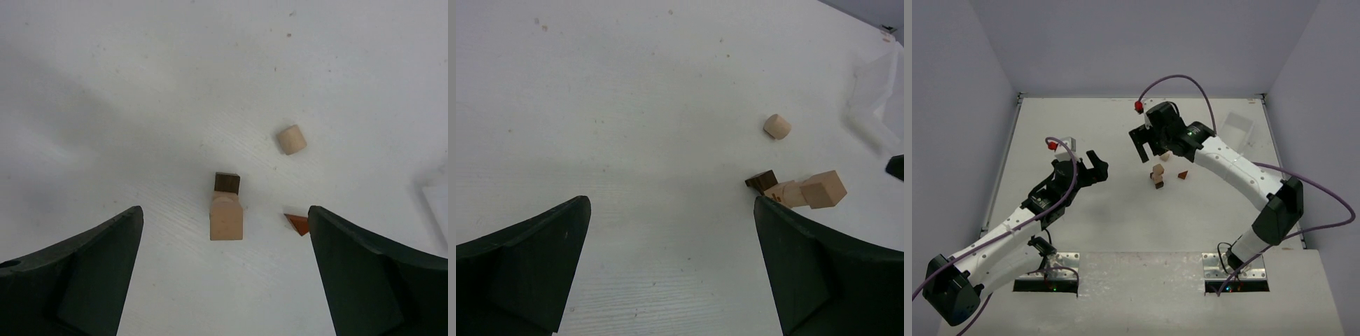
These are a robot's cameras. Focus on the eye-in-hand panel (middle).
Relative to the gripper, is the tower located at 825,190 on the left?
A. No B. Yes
A
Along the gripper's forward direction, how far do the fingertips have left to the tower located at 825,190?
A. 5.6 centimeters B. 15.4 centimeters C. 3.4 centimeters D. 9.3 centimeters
D
